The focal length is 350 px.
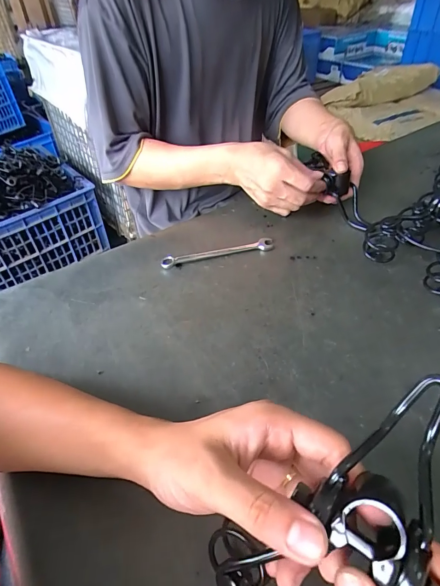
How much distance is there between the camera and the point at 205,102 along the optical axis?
0.707 metres

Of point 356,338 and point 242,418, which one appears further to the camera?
point 356,338

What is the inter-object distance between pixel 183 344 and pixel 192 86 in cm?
53.7

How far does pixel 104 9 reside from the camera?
51.5 cm

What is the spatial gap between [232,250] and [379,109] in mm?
2286

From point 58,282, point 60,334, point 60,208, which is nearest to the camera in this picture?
point 60,334

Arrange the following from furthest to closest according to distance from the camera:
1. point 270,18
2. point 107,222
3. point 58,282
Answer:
point 107,222 → point 270,18 → point 58,282

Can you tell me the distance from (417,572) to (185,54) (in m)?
0.701

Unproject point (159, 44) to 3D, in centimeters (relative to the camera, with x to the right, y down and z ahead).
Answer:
(-9.4, -38.5, 54.2)

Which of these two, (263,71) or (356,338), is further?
(263,71)

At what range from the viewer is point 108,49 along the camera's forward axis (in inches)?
20.54

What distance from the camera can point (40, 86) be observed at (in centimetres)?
151.6

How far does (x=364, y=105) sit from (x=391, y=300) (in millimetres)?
2254

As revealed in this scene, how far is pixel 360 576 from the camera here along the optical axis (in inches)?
6.15

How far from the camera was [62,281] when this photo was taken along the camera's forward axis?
1.571ft

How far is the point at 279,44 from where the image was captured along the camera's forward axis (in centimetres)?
69.0

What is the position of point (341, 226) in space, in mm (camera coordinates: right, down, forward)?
(194, -107, 560)

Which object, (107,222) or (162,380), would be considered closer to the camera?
(162,380)

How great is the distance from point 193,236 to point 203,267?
6.6 cm

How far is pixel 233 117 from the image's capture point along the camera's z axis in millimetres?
744

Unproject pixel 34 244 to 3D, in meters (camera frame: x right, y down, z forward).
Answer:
(-0.686, -0.178, 1.294)

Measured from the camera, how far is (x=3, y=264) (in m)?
1.251

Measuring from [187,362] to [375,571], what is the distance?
0.825 feet
